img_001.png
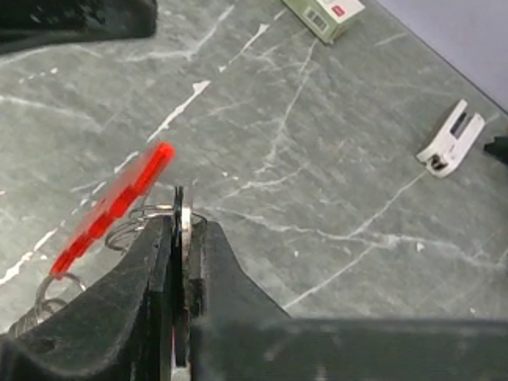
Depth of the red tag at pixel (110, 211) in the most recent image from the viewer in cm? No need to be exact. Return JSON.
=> {"answer_cm": 48}
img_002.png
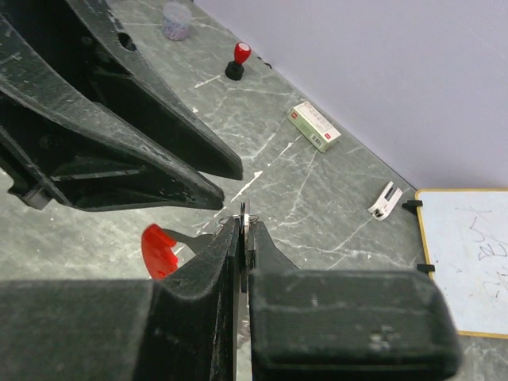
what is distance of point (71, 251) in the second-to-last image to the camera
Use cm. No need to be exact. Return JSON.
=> {"answer_cm": 45}
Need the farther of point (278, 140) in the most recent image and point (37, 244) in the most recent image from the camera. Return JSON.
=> {"answer": "point (278, 140) in the most recent image"}
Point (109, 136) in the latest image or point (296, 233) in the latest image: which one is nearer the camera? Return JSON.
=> {"answer": "point (109, 136) in the latest image"}
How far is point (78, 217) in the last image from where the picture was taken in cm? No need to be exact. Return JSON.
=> {"answer_cm": 43}
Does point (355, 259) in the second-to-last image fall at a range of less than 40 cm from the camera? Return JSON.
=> {"answer": false}
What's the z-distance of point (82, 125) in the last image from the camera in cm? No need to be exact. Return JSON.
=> {"answer_cm": 12}
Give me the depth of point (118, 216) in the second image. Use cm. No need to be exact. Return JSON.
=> {"answer_cm": 45}
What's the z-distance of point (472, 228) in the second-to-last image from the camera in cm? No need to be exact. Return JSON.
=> {"answer_cm": 65}
